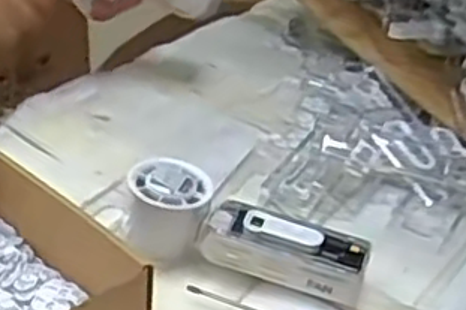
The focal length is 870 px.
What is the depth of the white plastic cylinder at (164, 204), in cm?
58.4
